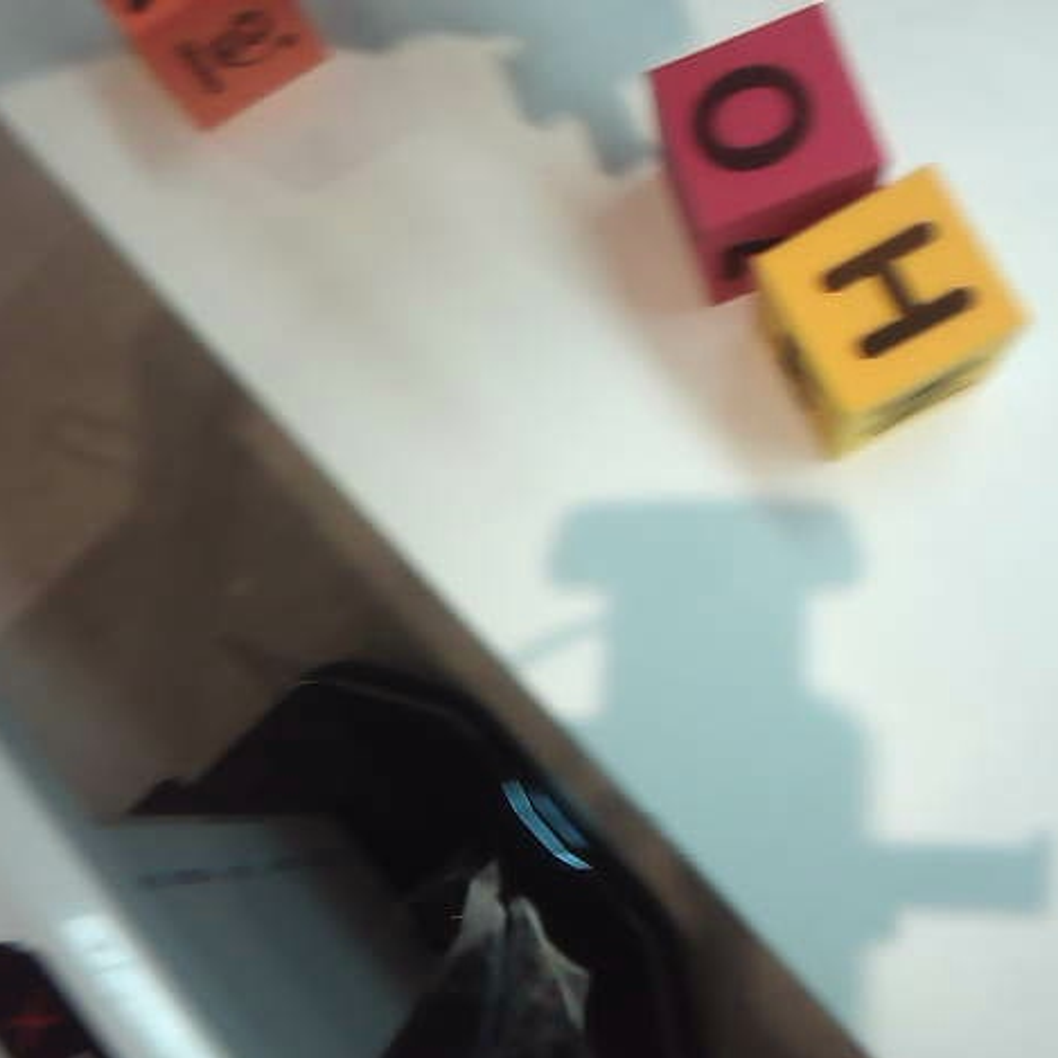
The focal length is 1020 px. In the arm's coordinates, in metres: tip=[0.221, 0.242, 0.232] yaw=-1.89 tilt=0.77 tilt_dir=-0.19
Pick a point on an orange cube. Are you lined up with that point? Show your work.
Orange cube: at (208, 43)
Where the gripper would land if it went straight down: (666, 817)
Error right in the picture ≈ -0.141 m
Error up in the picture ≈ 0.233 m
Picture right, in the arm's axes = (cos(yaw), sin(yaw)) = (cos(-1.89), sin(-1.89)) = (-0.314, -0.949)
Picture up, in the arm's axes = (-sin(yaw), cos(yaw)) = (0.949, -0.314)
Move = error right · picture right + error up · picture up = -0.141 · (-0.314, -0.949) + 0.233 · (0.949, -0.314) = (0.265, 0.061) m
Target = tip + move = (0.221, 0.242) + (0.265, 0.061) = (0.486, 0.303) m
Length of the move = √(0.265² + 0.061²) = 0.272 m
Lined up (within 0.02 m)? 0.272 ≥ 0.02, so no
